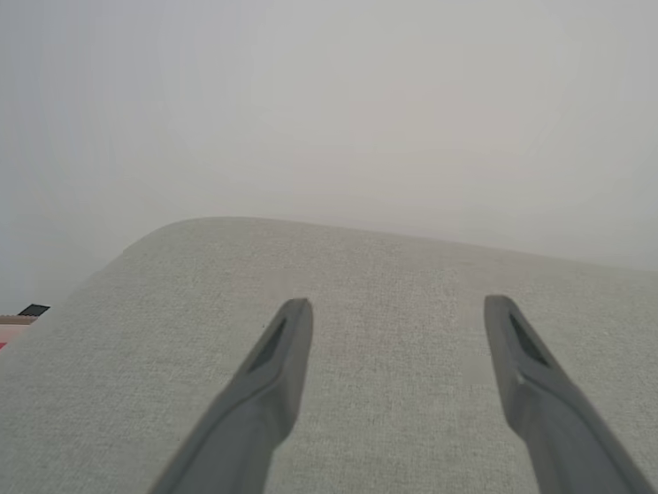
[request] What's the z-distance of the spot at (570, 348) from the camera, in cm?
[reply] about 30.3 centimetres
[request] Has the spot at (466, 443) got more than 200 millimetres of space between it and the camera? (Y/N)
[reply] Y
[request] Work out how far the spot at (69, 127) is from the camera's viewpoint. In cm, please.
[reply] about 73.2 centimetres
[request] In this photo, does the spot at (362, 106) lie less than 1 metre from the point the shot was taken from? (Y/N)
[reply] Y
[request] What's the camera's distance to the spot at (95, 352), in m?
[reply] about 0.318 metres
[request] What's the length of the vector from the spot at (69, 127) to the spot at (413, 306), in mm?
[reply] about 645 millimetres
